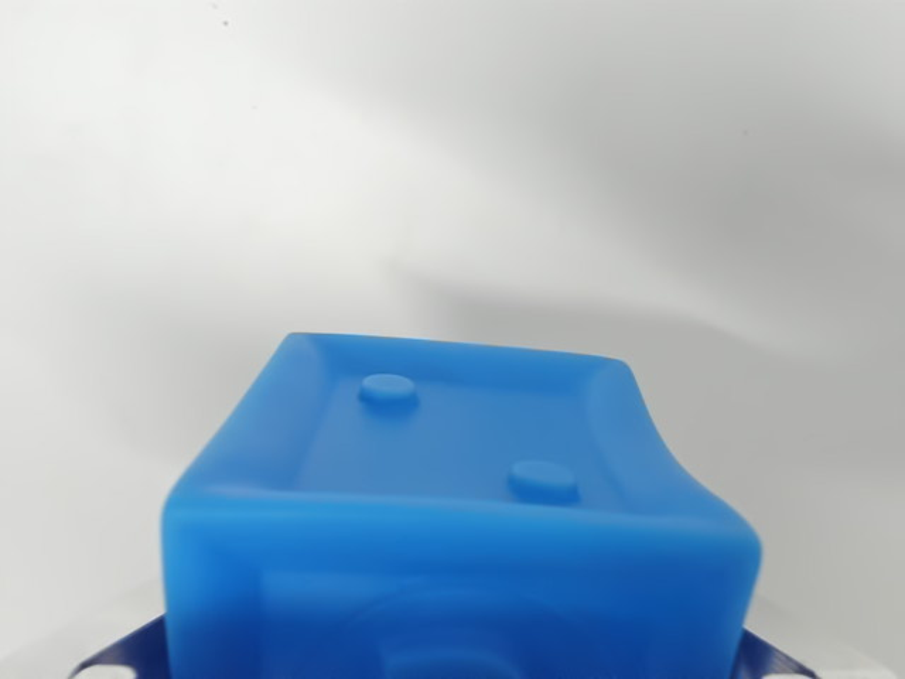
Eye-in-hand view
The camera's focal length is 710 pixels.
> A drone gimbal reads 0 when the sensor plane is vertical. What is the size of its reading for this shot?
74°
